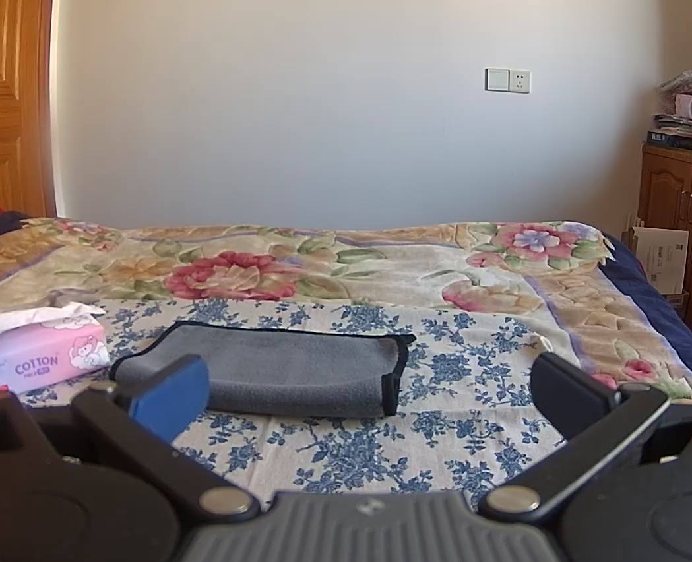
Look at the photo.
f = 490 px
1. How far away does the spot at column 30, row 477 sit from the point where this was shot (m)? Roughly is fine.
Approx. 0.06 m.
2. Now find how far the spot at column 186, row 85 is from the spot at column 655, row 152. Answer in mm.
Approx. 1766 mm.
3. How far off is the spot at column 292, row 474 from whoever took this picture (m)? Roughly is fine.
Approx. 0.35 m.
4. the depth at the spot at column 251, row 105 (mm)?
Approx. 1685 mm.
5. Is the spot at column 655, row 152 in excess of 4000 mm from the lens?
Nope.
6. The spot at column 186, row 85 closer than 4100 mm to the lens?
Yep.
